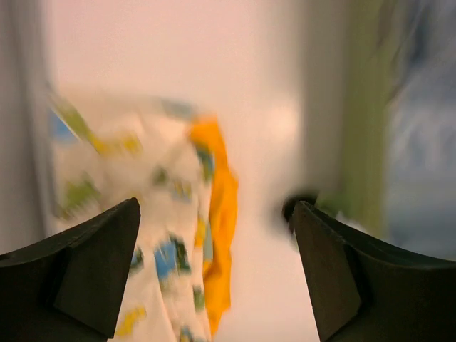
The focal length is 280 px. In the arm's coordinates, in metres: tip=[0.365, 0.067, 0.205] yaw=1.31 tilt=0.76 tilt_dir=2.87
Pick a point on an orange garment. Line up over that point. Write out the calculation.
Orange garment: pixel (204, 132)
Where the gripper would land: (223, 171)
Gap right in the picture ≈ -0.020 m
Gap up in the picture ≈ 0.043 m
Picture right, in the arm's axes = (cos(yaw), sin(yaw)) = (cos(1.31), sin(1.31)) = (0.258, 0.966)
Picture up, in the arm's axes = (-sin(yaw), cos(yaw)) = (-0.966, 0.258)
Move = gap right * picture right + gap up * picture up = -0.020 * (0.258, 0.966) + 0.043 * (-0.966, 0.258) = (-0.047, -0.008) m
New position = tip + move = (0.365, 0.067) + (-0.047, -0.008) = (0.318, 0.059) m
Distance to move = sqrt((-0.047)^2 + (-0.008)^2) = 0.048 m
Lined up already (within 0.02 m)? 0.048 >= 0.02, so no
